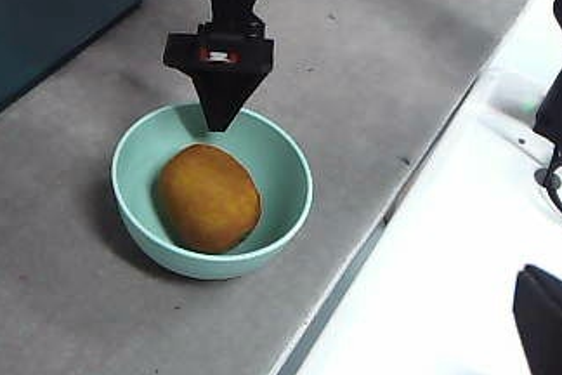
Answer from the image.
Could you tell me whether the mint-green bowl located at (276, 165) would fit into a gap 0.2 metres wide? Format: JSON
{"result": true}
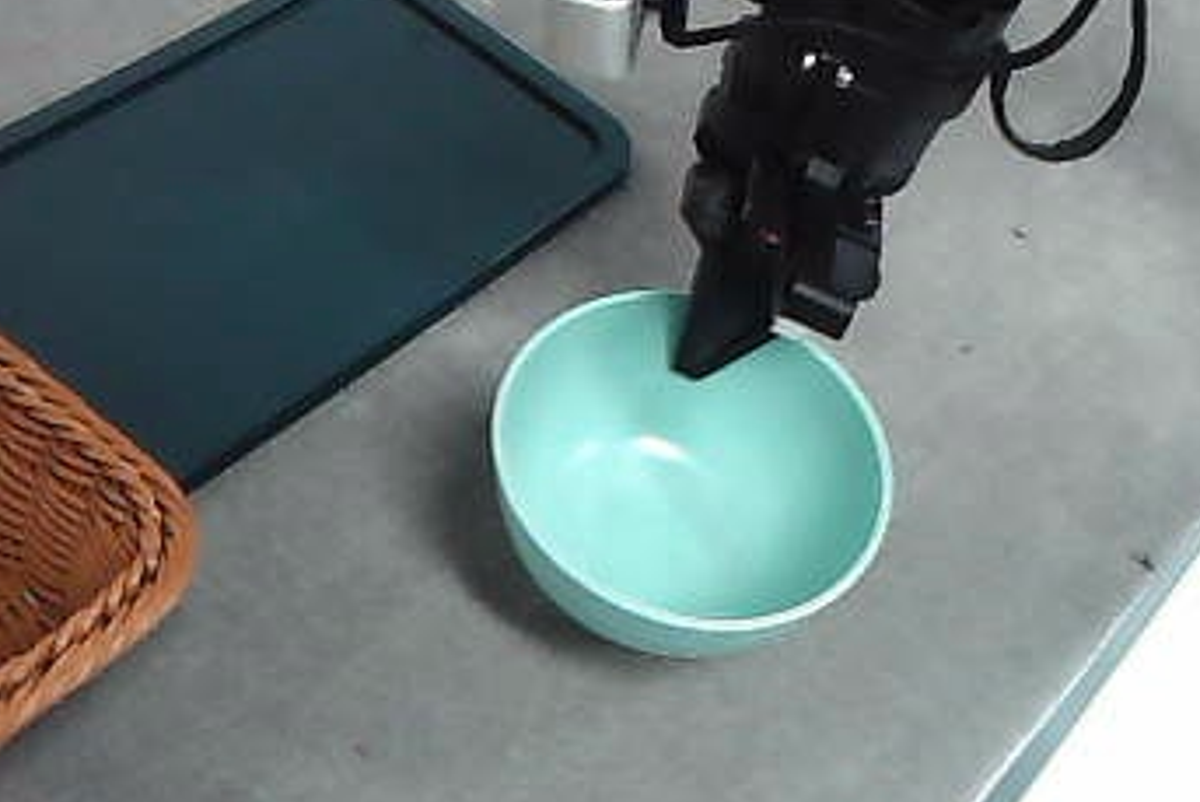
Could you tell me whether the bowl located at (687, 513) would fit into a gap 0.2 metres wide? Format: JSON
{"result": true}
